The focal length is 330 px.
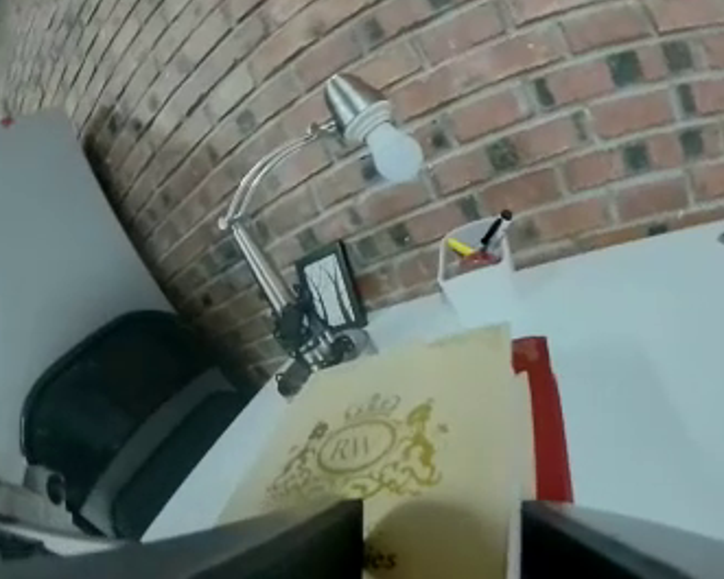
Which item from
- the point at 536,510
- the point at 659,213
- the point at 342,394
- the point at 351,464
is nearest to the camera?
the point at 536,510

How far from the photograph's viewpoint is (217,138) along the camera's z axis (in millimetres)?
586

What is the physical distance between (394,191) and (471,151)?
0.128m

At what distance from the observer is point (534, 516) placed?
68mm

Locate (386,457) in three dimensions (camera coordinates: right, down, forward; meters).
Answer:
(0.007, 0.063, 0.115)

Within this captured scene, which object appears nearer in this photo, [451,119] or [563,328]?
[563,328]

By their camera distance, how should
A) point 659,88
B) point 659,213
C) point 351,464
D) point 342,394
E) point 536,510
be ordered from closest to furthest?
1. point 536,510
2. point 351,464
3. point 342,394
4. point 659,88
5. point 659,213

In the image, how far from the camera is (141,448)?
543 mm

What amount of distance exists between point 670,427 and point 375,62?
1.733ft

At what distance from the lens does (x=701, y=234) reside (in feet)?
0.947

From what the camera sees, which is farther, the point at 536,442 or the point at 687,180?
the point at 687,180

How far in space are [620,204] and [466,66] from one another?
278 millimetres

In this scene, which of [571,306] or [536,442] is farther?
[571,306]

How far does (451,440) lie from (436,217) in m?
0.428

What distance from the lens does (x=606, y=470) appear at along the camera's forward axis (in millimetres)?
143

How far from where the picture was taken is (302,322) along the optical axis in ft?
1.306

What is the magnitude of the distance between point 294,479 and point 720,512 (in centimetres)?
21.5

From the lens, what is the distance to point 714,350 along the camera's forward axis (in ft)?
0.523

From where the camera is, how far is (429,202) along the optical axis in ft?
1.601

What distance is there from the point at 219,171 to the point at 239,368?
20.05 inches

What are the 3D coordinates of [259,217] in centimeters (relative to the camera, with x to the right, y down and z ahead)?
(-19.2, -13.5, 62.7)

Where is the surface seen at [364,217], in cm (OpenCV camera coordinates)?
(0.2, -11.7, 54.3)

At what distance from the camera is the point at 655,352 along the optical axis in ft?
0.639
